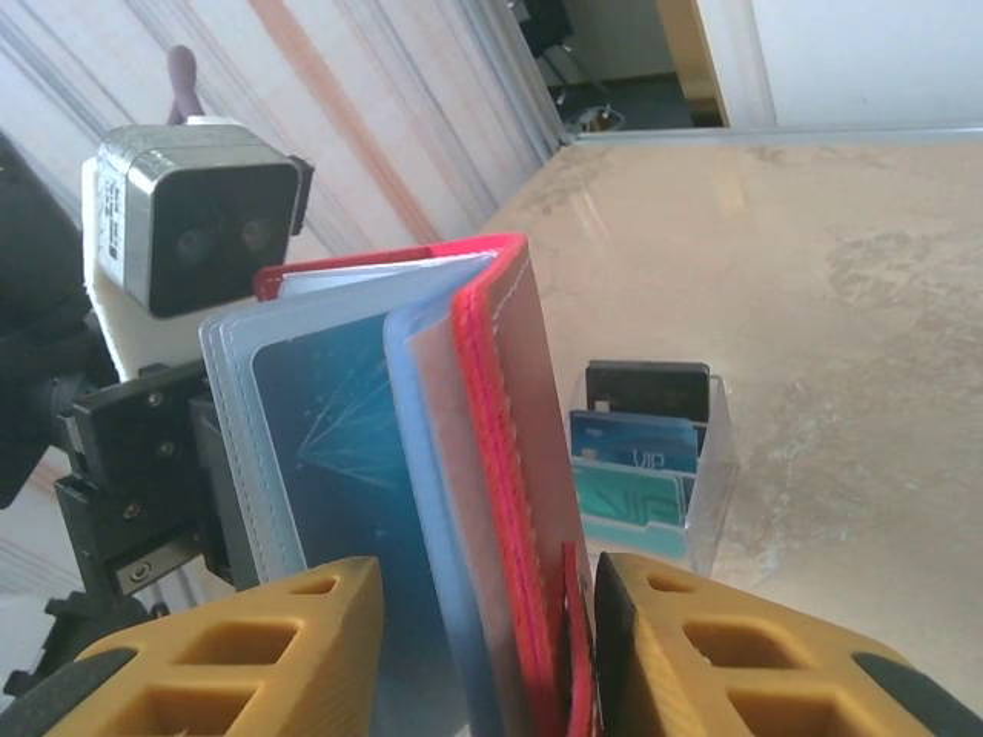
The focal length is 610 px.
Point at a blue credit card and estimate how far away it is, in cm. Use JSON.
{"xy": [639, 441], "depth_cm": 38.8}
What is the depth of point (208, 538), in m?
0.180
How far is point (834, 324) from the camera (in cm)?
43.9
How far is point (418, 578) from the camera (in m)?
0.105
